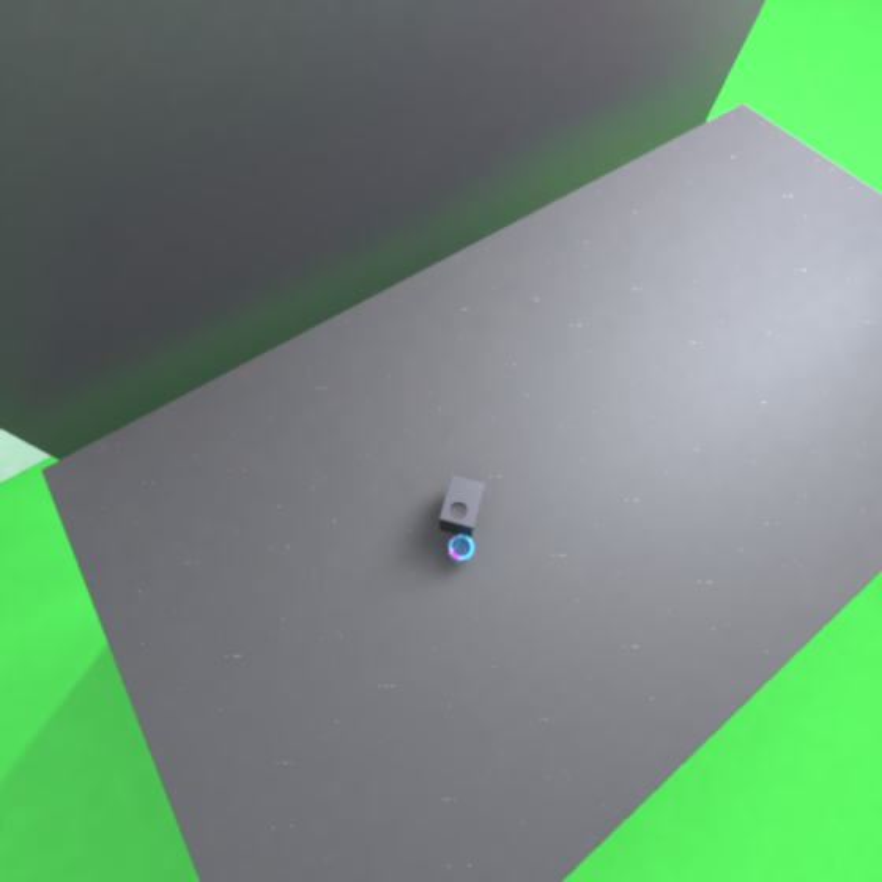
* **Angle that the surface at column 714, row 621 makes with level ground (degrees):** 0 deg
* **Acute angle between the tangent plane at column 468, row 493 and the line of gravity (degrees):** 89 deg
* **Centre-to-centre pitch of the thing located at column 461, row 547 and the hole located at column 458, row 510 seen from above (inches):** 1.7 in
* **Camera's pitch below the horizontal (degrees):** 65 deg
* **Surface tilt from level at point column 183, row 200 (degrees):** 90 deg
